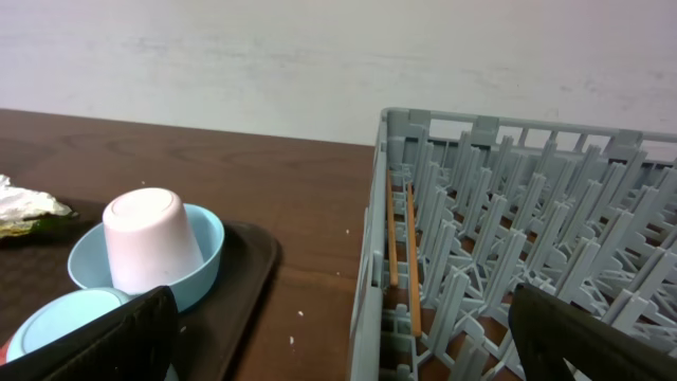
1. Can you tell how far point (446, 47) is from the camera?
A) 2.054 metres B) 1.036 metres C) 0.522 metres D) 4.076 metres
C)
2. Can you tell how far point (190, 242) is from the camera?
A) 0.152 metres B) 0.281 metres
B)
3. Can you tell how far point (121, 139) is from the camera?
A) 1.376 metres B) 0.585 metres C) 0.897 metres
B)
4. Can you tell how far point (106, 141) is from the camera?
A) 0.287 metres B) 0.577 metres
B)
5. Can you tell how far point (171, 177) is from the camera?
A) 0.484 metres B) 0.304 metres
A)
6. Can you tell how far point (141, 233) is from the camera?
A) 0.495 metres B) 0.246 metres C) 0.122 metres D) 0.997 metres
B)
